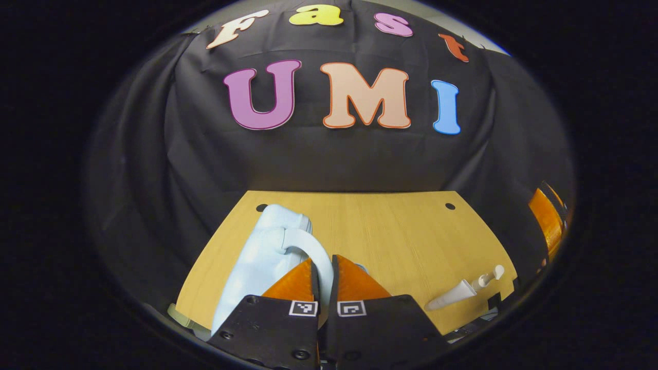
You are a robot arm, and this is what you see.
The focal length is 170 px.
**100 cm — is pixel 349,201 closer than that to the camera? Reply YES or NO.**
YES

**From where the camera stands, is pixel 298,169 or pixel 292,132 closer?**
Pixel 292,132, by the look of it.

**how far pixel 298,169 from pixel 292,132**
About 17.7 cm.

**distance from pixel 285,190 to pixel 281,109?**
The distance is about 40.5 cm.

